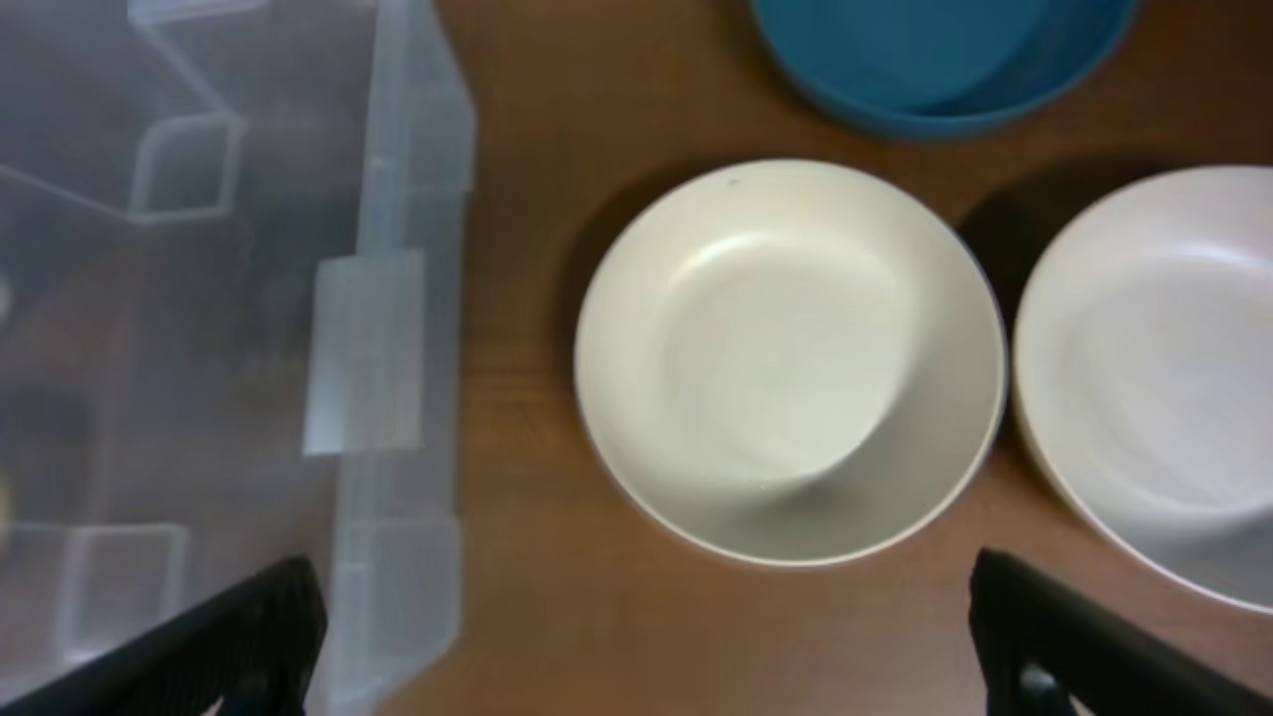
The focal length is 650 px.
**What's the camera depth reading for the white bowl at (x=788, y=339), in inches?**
14.3

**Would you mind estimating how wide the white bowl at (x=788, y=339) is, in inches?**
8.2

